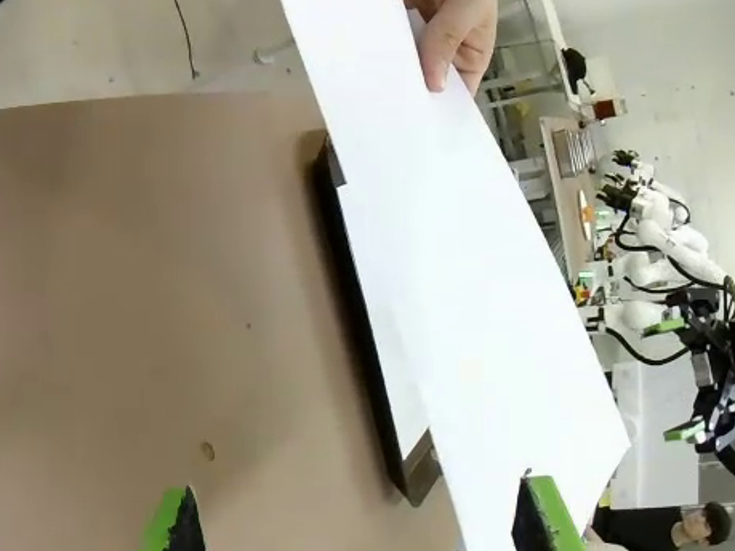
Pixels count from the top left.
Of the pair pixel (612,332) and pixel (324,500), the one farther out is pixel (612,332).
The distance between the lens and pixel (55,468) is 26.4 cm.
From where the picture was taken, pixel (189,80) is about 159.9 cm away.
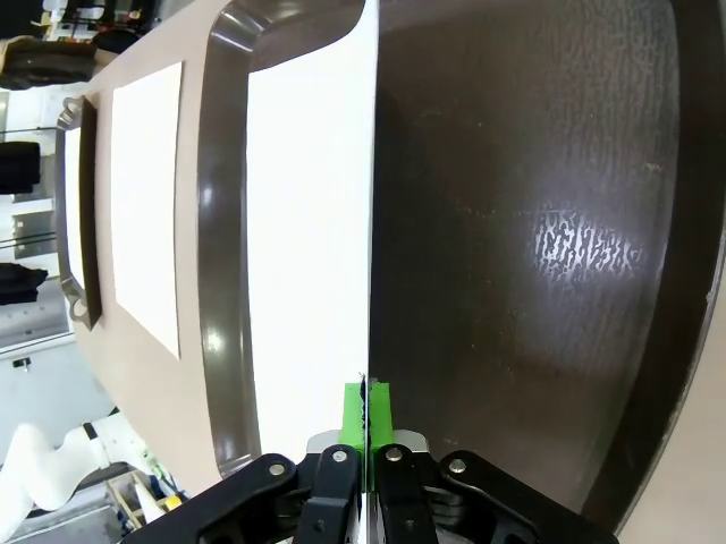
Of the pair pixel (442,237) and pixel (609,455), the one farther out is pixel (442,237).
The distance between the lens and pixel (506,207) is 16.1 cm.
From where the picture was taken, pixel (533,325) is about 16.2 cm away.
